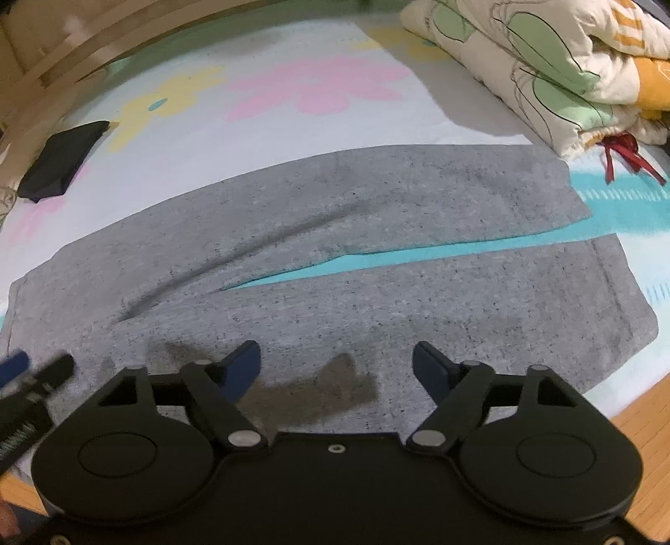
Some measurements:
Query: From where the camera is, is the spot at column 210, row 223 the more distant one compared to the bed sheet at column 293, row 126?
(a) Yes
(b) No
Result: b
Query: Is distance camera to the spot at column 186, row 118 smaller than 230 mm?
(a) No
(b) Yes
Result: a
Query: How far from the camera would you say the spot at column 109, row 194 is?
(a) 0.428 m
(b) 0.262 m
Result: a
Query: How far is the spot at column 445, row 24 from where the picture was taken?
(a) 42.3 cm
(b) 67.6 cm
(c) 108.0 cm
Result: a
